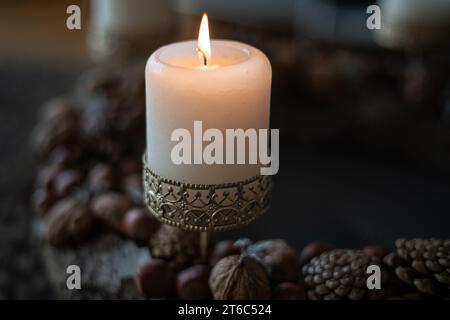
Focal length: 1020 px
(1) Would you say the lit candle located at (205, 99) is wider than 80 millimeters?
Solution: Nope.
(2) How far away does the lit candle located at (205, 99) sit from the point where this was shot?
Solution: About 509 millimeters.
